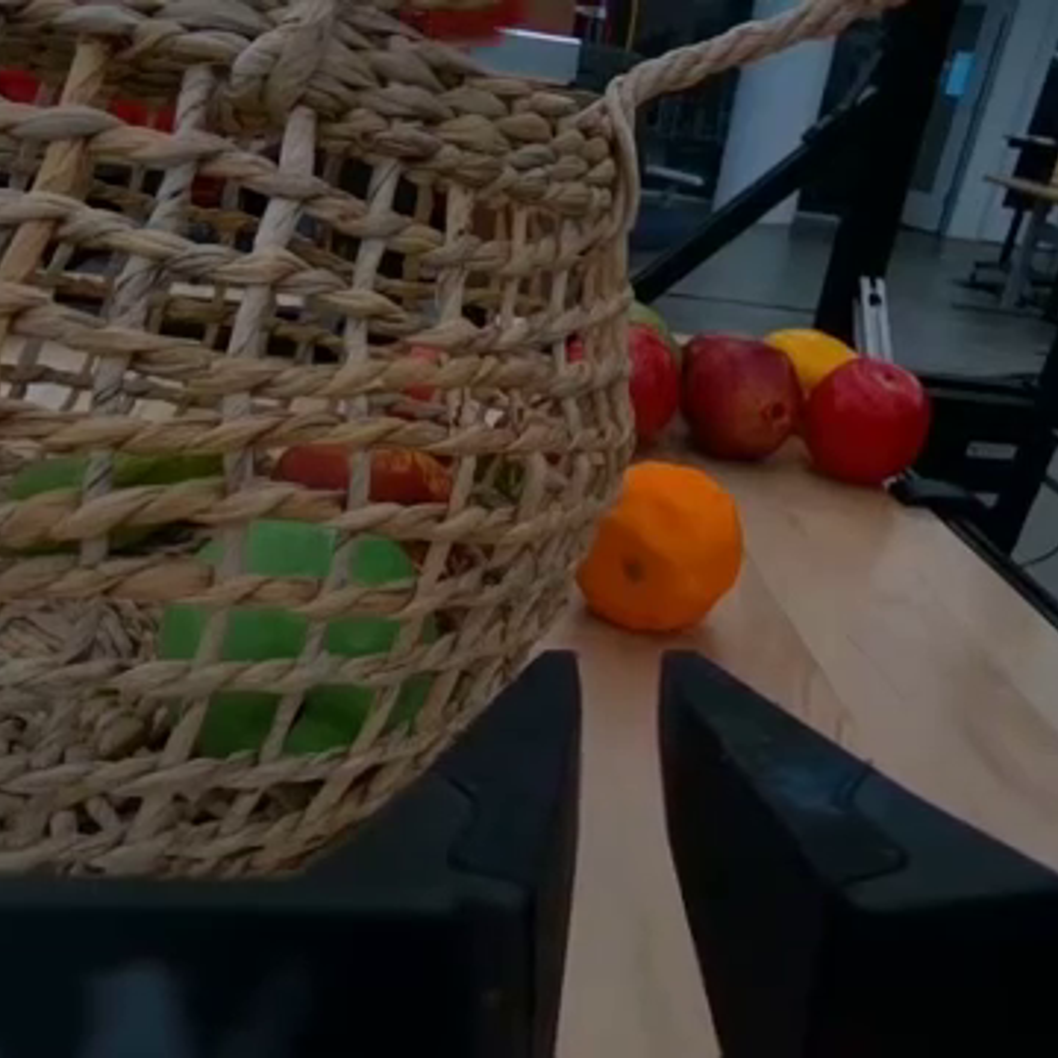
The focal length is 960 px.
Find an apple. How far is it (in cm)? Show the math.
Pixel: (739, 377)
Endpoints: (742, 339), (742, 459)
Size in the image = 459 - 339 = 120 px
Physical size ≈ 8.2 cm
Distance from the camera = focal length * physical size / size in the image = 960 * 8.2 / 120 = 65.6 cm
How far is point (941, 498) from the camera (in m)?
0.617
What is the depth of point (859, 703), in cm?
40.0
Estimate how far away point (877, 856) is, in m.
0.062
